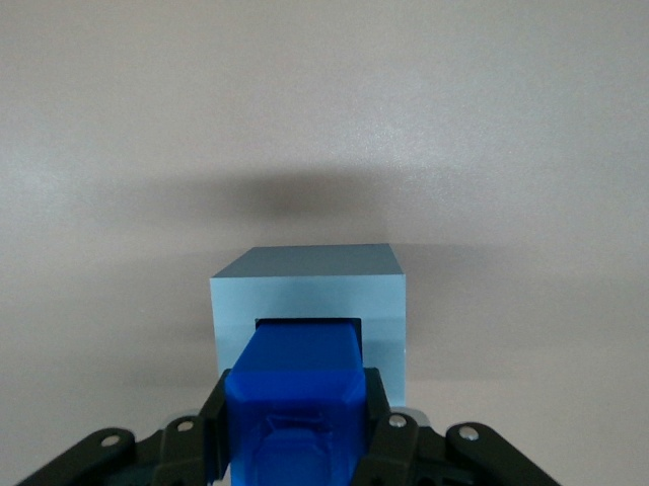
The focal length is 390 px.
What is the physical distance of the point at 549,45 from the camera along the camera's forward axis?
229 millimetres

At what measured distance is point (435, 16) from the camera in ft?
0.756

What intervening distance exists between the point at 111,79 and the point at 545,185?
28.2cm

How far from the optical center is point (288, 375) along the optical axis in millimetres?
130

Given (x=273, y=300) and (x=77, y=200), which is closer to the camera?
(x=273, y=300)

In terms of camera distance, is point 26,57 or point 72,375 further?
point 72,375

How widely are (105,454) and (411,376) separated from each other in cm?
20.8

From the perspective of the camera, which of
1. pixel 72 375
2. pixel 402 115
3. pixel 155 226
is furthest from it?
pixel 72 375

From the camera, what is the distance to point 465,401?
0.879 feet

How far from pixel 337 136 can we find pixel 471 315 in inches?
5.75

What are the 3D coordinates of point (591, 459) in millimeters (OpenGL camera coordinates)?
(183, -150, -269)

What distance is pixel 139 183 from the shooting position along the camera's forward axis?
257 millimetres

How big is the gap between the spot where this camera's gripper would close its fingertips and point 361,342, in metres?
0.040

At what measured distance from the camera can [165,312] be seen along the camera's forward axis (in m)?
0.271

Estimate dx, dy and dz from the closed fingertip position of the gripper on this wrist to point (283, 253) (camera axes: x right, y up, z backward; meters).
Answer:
(-0.018, 0.047, -0.080)

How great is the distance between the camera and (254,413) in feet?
0.400

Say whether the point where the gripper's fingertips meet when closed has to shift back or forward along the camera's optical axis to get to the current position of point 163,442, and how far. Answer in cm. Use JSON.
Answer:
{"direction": "back", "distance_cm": 5.6}

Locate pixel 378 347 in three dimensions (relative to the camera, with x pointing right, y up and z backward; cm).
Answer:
(2.3, -4.9, -18.3)

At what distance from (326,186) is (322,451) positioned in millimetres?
166

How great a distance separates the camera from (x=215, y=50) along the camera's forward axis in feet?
0.789

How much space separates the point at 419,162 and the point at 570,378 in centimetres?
17.8

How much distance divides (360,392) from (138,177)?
210mm

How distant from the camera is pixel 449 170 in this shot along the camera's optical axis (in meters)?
0.244

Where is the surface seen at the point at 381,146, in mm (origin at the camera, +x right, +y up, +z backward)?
(33, 61, -244)

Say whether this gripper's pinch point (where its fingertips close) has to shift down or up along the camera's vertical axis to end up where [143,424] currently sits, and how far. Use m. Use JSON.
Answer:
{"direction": "down", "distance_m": 0.081}

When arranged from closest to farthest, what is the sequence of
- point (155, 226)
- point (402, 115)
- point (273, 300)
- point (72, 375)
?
point (273, 300) < point (402, 115) < point (155, 226) < point (72, 375)

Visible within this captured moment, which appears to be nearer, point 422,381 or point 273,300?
point 273,300
